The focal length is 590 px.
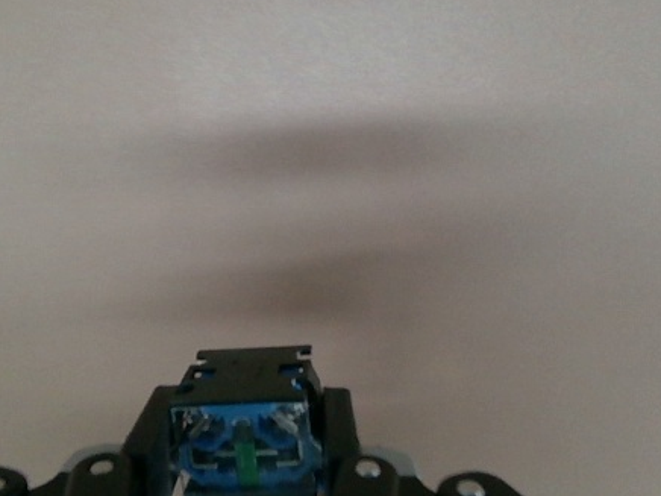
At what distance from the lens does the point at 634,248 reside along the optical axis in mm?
348

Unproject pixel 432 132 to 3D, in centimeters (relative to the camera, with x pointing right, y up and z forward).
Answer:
(5.7, 6.5, 32.9)

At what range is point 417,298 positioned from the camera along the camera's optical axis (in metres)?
0.353

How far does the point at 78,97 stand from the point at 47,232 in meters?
0.082

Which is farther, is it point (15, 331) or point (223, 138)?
point (15, 331)

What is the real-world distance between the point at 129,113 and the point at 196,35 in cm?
5.8

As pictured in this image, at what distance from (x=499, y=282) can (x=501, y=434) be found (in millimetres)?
98

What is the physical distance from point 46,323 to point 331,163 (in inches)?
7.88

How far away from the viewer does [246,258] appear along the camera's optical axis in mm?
345

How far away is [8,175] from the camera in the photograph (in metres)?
0.330

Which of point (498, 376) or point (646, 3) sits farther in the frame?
point (498, 376)

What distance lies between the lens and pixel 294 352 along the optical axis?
16.6 centimetres

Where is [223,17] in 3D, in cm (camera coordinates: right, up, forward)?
(-5.9, 12.6, 31.1)

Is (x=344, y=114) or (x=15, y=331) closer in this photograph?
(x=344, y=114)

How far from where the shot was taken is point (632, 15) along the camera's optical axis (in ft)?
1.037

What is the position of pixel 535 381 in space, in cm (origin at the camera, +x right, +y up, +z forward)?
(12.3, -8.0, 36.7)

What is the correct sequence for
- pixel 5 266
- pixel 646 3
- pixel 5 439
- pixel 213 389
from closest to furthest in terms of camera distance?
1. pixel 213 389
2. pixel 646 3
3. pixel 5 266
4. pixel 5 439

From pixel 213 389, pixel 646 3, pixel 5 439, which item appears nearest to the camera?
pixel 213 389

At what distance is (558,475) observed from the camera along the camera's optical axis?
383 millimetres

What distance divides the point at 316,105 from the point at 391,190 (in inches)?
2.54

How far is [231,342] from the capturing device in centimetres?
35.8

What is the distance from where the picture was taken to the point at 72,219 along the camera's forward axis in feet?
1.105

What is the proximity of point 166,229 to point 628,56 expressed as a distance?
10.85 inches
